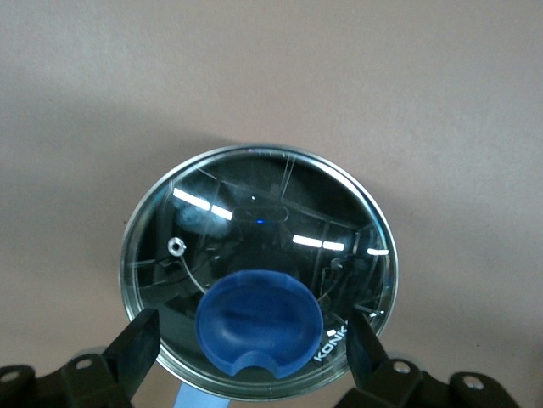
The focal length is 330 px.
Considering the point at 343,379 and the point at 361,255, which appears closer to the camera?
the point at 361,255

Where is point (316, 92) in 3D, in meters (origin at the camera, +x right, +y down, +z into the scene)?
(0.033, -0.091, 0.259)

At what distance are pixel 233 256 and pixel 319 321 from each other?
6.8 centimetres

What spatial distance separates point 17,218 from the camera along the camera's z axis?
280mm

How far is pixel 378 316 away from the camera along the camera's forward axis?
0.206 metres

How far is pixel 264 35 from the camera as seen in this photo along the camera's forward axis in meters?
0.250

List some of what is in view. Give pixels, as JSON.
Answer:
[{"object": "lid", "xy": [254, 264]}]

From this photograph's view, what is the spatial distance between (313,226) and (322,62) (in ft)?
0.445

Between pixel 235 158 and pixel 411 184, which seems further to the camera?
pixel 411 184

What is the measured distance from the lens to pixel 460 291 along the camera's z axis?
11.73 inches

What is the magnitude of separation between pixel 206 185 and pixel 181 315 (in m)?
0.088

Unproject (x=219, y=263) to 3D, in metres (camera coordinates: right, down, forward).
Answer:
(-0.034, 0.035, 0.202)

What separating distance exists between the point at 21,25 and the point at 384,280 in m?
0.320

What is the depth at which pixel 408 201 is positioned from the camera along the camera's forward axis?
0.279 meters

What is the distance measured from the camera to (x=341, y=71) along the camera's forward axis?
0.256 meters

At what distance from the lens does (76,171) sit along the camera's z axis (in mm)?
271

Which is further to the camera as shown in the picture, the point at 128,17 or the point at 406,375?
the point at 128,17

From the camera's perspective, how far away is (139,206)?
0.190 m
